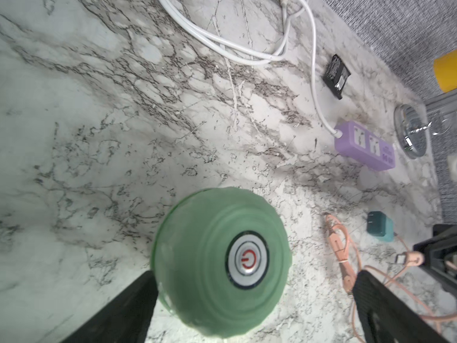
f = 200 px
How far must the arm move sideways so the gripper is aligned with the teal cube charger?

23 cm to the right.

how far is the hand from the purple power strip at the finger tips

Roughly 34 cm.

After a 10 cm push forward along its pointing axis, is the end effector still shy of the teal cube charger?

Yes.

